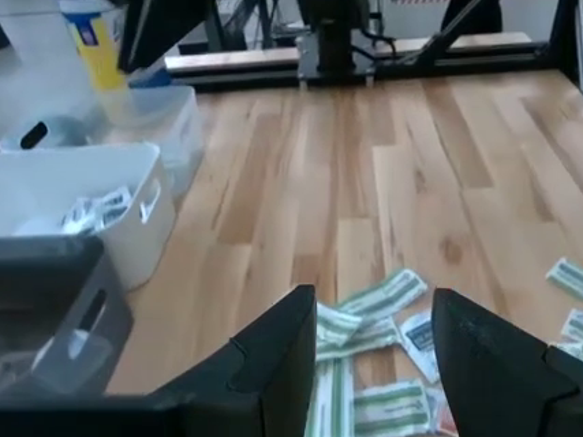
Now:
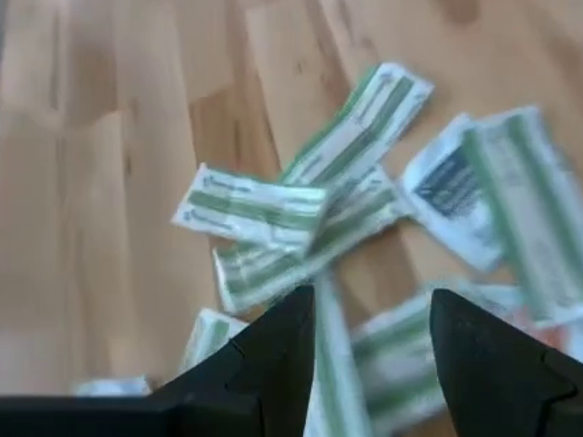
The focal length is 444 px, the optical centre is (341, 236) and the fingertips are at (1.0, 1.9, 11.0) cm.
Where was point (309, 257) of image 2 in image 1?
[343, 348]
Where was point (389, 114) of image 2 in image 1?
[402, 293]
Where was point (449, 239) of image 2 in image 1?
[417, 361]
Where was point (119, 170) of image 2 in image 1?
[242, 275]
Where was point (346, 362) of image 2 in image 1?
[349, 405]
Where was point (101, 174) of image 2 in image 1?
[230, 274]
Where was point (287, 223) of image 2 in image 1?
[334, 329]
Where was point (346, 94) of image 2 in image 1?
[382, 278]
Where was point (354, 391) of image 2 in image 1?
[350, 419]
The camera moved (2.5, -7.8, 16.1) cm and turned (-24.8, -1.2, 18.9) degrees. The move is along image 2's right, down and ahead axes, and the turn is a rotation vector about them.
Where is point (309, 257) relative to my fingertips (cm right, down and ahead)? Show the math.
In image 1: (343, 348)
Lens distortion: small
With the camera's turn undone = (343, 348) rotated by (24.8, 1.2, -18.9) degrees = (356, 148)
Disparity in y = 148 - 257 = -109 px
Pixels from centre = 148 - 236 = -88 px
Depth = (focal length * move down - pixels from centre * move ahead) / disparity = (444 * (-7.8) - (-88) * 16.1) / (-109) = (-3463.2 - (-1416.8)) / (-109) = -2046.4 / (-109) = 18.8 cm
Right of the camera = (x - centre x) * depth / focal length = (309 - 341) * 18.8 / 444 = -1.4 cm
Down from the camera = (y - centre y) * depth / focal length = (257 - 236) * 18.8 / 444 = 0.9 cm
From the fingertips = (right, down, depth) - fingertips = (-1.4, 0.9, 18.8) - (1.0, 1.9, 11.0) = (-2.4, -1.0, 7.8) cm
Is that point where the fingertips would close? no
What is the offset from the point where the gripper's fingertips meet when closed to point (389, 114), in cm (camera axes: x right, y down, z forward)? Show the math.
In image 1: (402, 293)
Lens distortion: small
With the camera's turn undone = (402, 293) rotated by (24.8, 1.2, -18.9) degrees = (398, 73)
Disparity in y = 73 - 114 = -41 px
Pixels from centre = 73 - 236 = -163 px
Depth = (focal length * move down - pixels from centre * move ahead) / disparity = (444 * (-7.8) - (-163) * 16.1) / (-41) = (-3463.2 - (-2624.3)) / (-41) = -838.9 / (-41) = 20.5 cm
Right of the camera = (x - centre x) * depth / focal length = (389 - 341) * 20.5 / 444 = 2.2 cm
Down from the camera = (y - centre y) * depth / focal length = (114 - 236) * 20.5 / 444 = -5.6 cm
From the fingertips = (right, down, depth) - fingertips = (2.2, -5.6, 20.5) - (1.0, 1.9, 11.0) = (1.2, -7.5, 9.5) cm
Is that point where the fingertips would close? no
